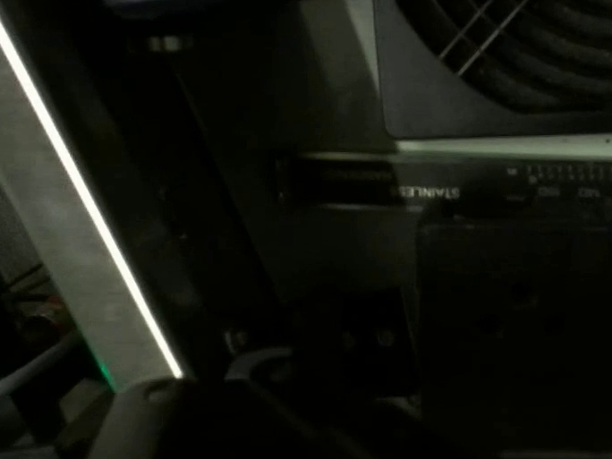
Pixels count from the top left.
camera-to-pixel 101,284 distance ... 5 in
3D distance between pixel 284,76 and pixel 378,213 ... 2 in
distance from camera to pixel 250,201 ... 8 in
est. distance pixel 84,347 to pixel 101,284 ... 5 in
closer to viewer pixel 378,213 vs pixel 84,347 ... Pixel 378,213
closest to lens, pixel 284,76 or pixel 443,237 ... Pixel 443,237
